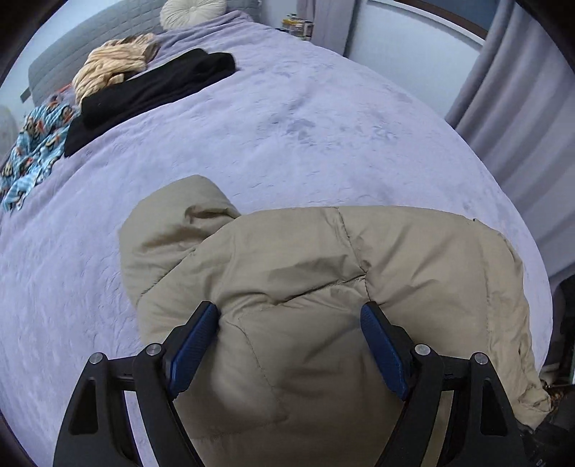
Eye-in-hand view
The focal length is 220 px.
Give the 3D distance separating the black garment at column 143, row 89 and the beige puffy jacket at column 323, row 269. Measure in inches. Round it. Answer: 24
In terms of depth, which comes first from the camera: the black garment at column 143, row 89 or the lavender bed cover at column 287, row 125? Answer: lavender bed cover
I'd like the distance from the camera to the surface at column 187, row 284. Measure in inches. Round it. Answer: 5
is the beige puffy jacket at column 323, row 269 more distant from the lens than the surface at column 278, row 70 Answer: no
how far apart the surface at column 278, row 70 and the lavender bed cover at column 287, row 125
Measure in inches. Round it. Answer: 11
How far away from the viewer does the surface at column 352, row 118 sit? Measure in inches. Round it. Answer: 13
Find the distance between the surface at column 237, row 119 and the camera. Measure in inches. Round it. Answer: 12
